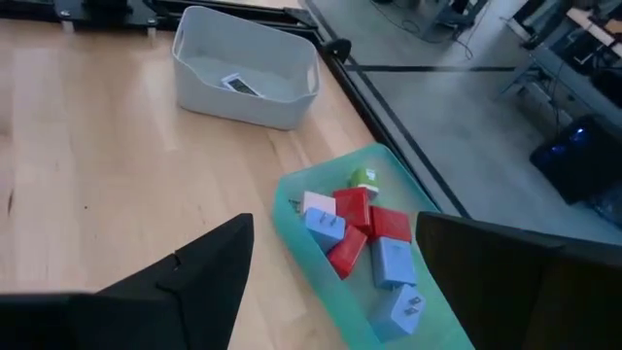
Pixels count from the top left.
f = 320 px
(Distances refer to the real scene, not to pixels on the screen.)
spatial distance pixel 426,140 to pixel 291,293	1971 mm
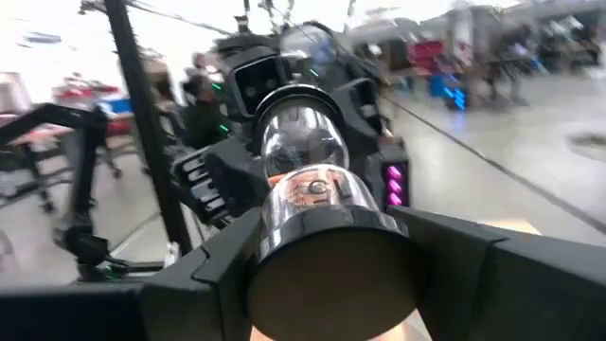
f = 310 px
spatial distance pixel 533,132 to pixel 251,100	4819 mm
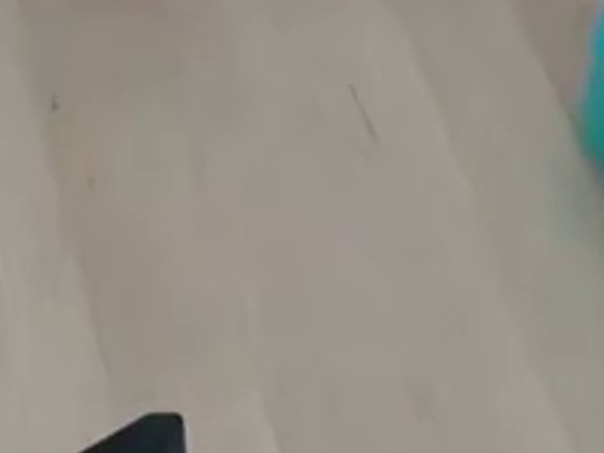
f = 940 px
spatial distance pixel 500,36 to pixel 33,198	187 mm
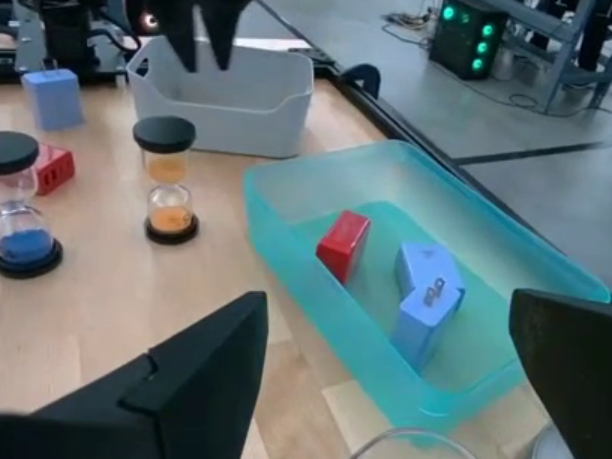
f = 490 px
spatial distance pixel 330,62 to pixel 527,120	2592 mm
